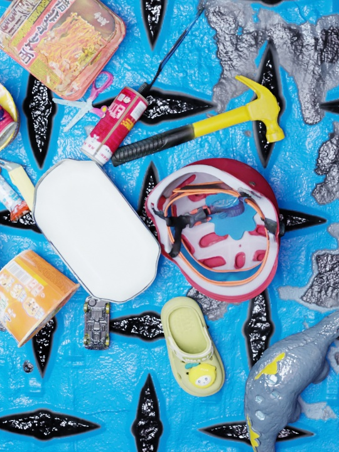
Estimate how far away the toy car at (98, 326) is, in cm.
105.7
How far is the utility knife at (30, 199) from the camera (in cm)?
103.4
